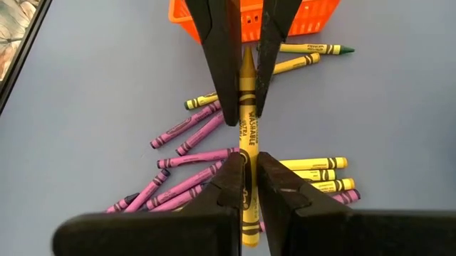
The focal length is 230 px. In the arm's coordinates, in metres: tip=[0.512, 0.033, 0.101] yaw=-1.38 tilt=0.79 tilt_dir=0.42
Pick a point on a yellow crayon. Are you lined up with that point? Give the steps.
Yellow crayon: at (247, 73)
Where the gripper would land, going straight down: (264, 192)
Gap right in the picture: about 0.003 m
Gap up in the picture: about 0.033 m
Picture right, in the arm's axes = (cos(yaw), sin(yaw)) = (cos(-1.38), sin(-1.38)) = (0.190, -0.982)
Picture up, in the arm's axes = (-sin(yaw), cos(yaw)) = (0.982, 0.190)
Move = gap right * picture right + gap up * picture up = 0.003 * (0.190, -0.982) + 0.033 * (0.982, 0.190) = (0.033, 0.003) m
Target = tip + move = (0.512, 0.033) + (0.033, 0.003) = (0.545, 0.036) m
Length of the move = sqrt(0.033^2 + 0.003^2) = 0.033 m
Lined up (within 0.02 m)? 0.033 >= 0.02, so no
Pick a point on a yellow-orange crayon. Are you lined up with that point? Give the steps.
Yellow-orange crayon: at (344, 184)
Where the gripper would land, going straight down: (264, 192)
Gap right in the picture: about 0.063 m
Gap up in the picture: about 0.003 m
Picture right, in the arm's axes = (cos(yaw), sin(yaw)) = (cos(-1.38), sin(-1.38)) = (0.190, -0.982)
Picture up, in the arm's axes = (-sin(yaw), cos(yaw)) = (0.982, 0.190)
Move = gap right * picture right + gap up * picture up = 0.063 * (0.190, -0.982) + 0.003 * (0.982, 0.190) = (0.015, -0.061) m
Target = tip + move = (0.512, 0.033) + (0.015, -0.061) = (0.527, -0.028) m
Length of the move = sqrt(0.015^2 + (-0.061)^2) = 0.063 m
Lined up (within 0.02 m)? 0.063 >= 0.02, so no
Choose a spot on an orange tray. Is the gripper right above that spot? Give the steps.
Orange tray: at (315, 10)
Where the gripper would land, going straight down: (264, 192)
Gap right in the picture: about 0.055 m
Gap up in the picture: about 0.144 m
Picture right, in the arm's axes = (cos(yaw), sin(yaw)) = (cos(-1.38), sin(-1.38)) = (0.190, -0.982)
Picture up, in the arm's axes = (-sin(yaw), cos(yaw)) = (0.982, 0.190)
Move = gap right * picture right + gap up * picture up = 0.055 * (0.190, -0.982) + 0.144 * (0.982, 0.190) = (0.152, -0.027) m
Target = tip + move = (0.512, 0.033) + (0.152, -0.027) = (0.664, 0.006) m
Length of the move = sqrt(0.152^2 + (-0.027)^2) = 0.154 m
Lined up (within 0.02 m)? 0.154 >= 0.02, so no
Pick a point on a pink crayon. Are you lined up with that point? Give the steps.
Pink crayon: at (189, 123)
Where the gripper would land, going straight down: (264, 192)
Gap right in the picture: about -0.068 m
Gap up in the picture: about 0.065 m
Picture right, in the arm's axes = (cos(yaw), sin(yaw)) = (cos(-1.38), sin(-1.38)) = (0.190, -0.982)
Picture up, in the arm's axes = (-sin(yaw), cos(yaw)) = (0.982, 0.190)
Move = gap right * picture right + gap up * picture up = -0.068 * (0.190, -0.982) + 0.065 * (0.982, 0.190) = (0.051, 0.079) m
Target = tip + move = (0.512, 0.033) + (0.051, 0.079) = (0.563, 0.112) m
Length of the move = sqrt(0.051^2 + 0.079^2) = 0.094 m
Lined up (within 0.02 m)? 0.094 >= 0.02, so no
